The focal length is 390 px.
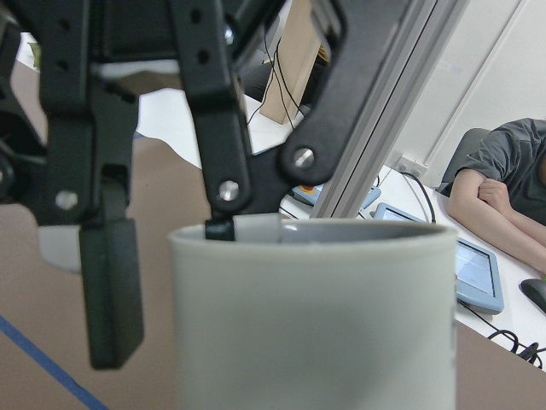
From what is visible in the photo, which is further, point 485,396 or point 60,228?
point 485,396

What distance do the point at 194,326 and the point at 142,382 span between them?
1.065 ft

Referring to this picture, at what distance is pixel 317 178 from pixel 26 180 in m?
0.089

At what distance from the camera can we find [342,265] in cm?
9.4

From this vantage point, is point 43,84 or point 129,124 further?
point 129,124

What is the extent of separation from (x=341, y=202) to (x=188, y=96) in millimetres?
494

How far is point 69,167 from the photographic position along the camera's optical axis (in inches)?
4.43

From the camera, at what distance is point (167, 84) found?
0.120 meters

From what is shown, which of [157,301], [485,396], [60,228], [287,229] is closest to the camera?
[60,228]

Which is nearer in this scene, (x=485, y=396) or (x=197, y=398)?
(x=197, y=398)

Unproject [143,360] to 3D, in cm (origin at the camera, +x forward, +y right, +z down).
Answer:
(39.9, -13.2, 15.8)

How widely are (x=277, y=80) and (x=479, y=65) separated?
56.46 inches

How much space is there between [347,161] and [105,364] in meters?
0.473

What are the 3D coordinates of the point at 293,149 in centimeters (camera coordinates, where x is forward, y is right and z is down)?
(10.7, 0.5, -1.5)

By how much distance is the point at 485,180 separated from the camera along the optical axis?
1.100m

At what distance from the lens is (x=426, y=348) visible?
10.6 centimetres

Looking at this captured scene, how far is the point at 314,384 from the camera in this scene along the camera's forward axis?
96 millimetres

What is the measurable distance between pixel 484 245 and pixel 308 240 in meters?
0.995

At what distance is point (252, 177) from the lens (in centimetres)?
11.0

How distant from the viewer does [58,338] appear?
38.9cm

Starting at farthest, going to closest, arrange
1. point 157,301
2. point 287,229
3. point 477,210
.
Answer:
point 477,210 > point 157,301 > point 287,229

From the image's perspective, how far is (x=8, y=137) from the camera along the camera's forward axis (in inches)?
5.02

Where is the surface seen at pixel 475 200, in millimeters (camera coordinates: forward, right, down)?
(1072, 548, -9)
